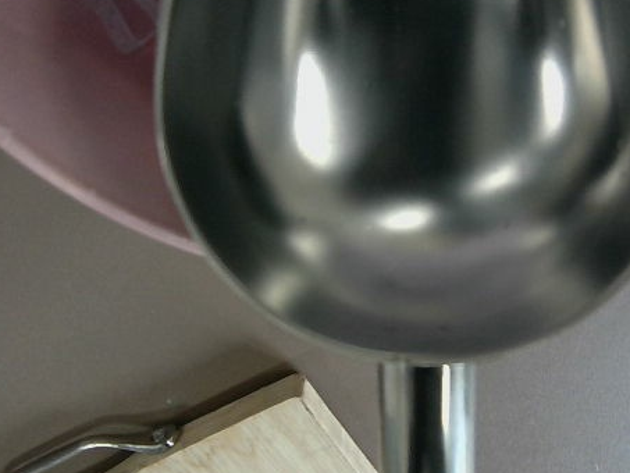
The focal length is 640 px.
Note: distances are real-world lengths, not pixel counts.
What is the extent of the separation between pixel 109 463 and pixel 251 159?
22.6 cm

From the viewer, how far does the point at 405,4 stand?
0.366 ft

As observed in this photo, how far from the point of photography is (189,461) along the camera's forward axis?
10.90 inches

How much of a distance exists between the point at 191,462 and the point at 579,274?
0.21m

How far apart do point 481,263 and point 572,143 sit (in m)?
0.03

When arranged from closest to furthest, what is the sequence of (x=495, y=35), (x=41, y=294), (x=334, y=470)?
1. (x=495, y=35)
2. (x=41, y=294)
3. (x=334, y=470)

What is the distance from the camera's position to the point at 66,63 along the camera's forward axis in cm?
14.8

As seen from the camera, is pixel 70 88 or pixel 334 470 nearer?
pixel 70 88

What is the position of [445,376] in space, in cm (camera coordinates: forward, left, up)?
(10.2, -2.1, -2.2)

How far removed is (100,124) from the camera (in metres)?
0.15

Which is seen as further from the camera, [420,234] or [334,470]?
[334,470]

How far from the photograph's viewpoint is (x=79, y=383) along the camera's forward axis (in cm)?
27.9

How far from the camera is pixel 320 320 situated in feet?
0.38

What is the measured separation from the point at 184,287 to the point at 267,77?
0.506 ft

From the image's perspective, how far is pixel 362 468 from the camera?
0.29 meters

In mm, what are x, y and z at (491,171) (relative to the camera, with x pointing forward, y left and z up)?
(115, -32, 12)

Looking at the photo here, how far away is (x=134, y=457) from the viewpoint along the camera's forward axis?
28.9 centimetres

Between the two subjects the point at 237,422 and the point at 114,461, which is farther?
the point at 114,461

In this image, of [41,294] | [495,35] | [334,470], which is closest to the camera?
[495,35]

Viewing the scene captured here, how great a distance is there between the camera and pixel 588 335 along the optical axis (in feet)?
0.89

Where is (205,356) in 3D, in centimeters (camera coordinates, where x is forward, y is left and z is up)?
(27.3, 4.6, -5.0)

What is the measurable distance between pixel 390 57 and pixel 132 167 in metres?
0.06

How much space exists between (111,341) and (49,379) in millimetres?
34
